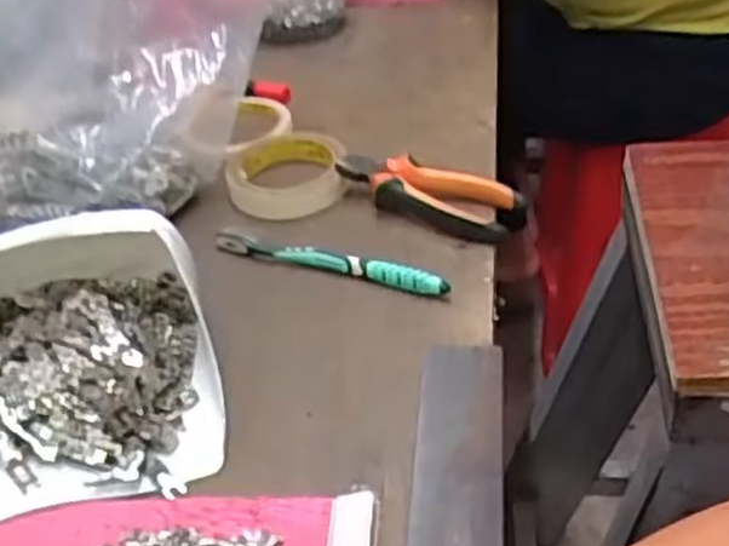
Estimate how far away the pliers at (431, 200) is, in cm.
69.2
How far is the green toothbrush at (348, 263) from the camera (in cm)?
64.5
